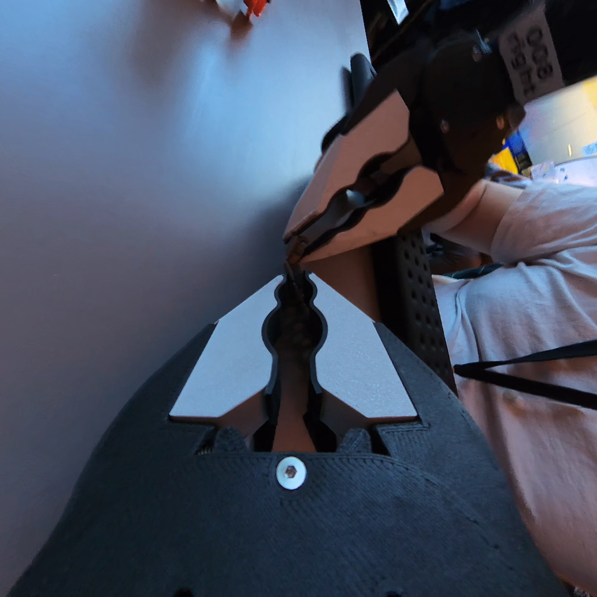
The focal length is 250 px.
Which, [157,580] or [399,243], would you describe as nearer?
[157,580]

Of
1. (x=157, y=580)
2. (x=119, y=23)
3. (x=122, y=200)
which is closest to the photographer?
(x=157, y=580)

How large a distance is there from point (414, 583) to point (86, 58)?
21.7 cm

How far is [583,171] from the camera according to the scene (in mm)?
1864

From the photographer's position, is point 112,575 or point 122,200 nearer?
point 112,575

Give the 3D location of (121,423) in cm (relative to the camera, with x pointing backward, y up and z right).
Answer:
(-6.3, -3.2, -4.5)

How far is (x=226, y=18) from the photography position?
201mm

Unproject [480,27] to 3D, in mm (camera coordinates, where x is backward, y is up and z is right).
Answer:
(-830, 897, 603)

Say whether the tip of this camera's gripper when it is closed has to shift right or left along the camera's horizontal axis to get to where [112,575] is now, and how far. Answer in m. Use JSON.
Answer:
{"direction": "left", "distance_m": 0.028}

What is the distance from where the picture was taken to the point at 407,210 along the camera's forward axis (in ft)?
0.514

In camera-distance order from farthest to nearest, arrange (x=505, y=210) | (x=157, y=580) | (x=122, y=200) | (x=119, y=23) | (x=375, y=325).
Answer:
(x=505, y=210) → (x=119, y=23) → (x=122, y=200) → (x=375, y=325) → (x=157, y=580)

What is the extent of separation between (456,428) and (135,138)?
17.8 cm

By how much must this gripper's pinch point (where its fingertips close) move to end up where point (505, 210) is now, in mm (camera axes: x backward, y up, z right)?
(-189, 106, 282)

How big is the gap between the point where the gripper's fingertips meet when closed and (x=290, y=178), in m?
0.096

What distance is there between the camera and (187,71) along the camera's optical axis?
16.1cm

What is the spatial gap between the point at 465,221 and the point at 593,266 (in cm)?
14.5

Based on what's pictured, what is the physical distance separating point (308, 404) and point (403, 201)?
13.8cm

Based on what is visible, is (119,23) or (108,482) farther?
(119,23)

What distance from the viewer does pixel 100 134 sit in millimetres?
116

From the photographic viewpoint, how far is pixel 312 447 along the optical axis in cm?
14.9

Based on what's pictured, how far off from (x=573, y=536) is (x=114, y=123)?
0.468 meters

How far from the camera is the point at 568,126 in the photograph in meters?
3.845

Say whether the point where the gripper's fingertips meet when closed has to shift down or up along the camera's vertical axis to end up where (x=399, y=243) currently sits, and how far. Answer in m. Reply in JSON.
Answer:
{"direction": "up", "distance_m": 0.040}

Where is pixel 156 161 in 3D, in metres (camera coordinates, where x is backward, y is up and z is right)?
(-0.131, 0.072, -0.074)

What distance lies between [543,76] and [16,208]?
24.7 cm

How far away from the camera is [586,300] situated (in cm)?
26.9

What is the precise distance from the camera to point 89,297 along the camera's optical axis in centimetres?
9.8
